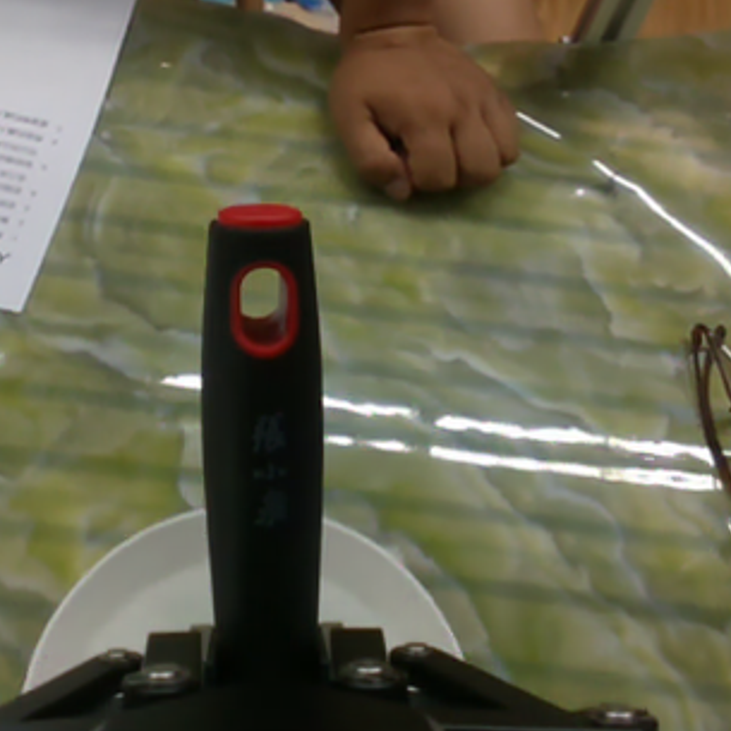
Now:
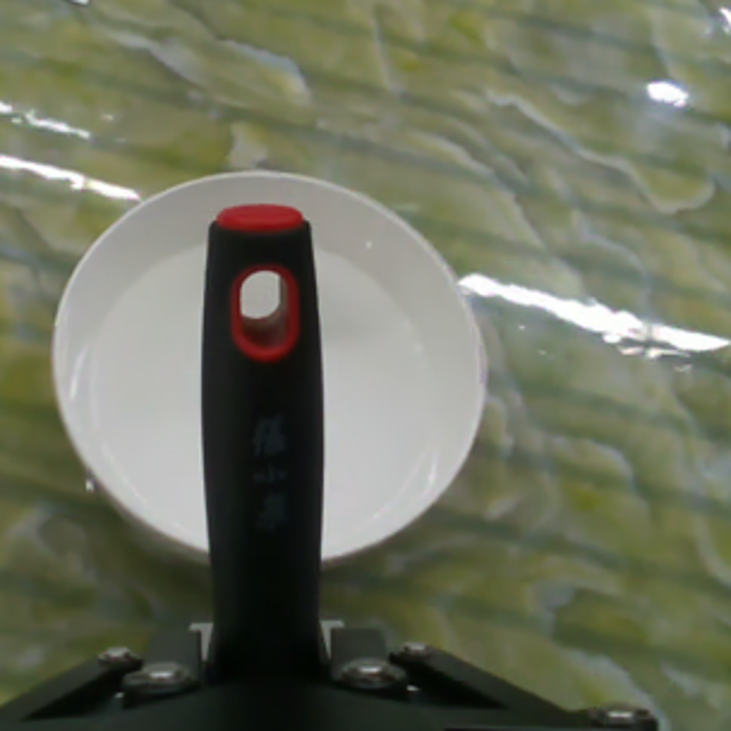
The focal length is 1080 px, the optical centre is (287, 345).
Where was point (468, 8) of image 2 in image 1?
[400, 263]
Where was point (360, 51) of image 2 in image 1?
hidden
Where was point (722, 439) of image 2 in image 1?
[718, 699]
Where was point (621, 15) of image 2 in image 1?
[550, 251]
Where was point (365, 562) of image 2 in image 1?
out of view
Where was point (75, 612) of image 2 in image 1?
out of view
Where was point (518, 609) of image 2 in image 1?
out of view
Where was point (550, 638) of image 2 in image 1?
out of view
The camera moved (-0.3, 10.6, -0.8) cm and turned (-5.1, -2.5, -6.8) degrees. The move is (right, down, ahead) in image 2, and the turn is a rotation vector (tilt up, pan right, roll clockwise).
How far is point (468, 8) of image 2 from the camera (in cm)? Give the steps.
In image 1: (400, 263)
Lens distortion: small
Corrected for the turn = (400, 263) rotated by (5.1, 2.5, 6.8) degrees = (464, 182)
Shift in y = 182 - 8 = 174 px
Pixels from centre = 182 - 345 = -163 px
Depth = (focal length * move down - pixels from centre * move ahead) / shift = (1080 * 10.6 - (-163) * (-0.8)) / 174 = (11448 - 130.4) / 174 = 11317.6 / 174 = 65.0 cm
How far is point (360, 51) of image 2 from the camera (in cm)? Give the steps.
In image 1: hidden, so can't triangulate
Depth ~ 63.4 cm
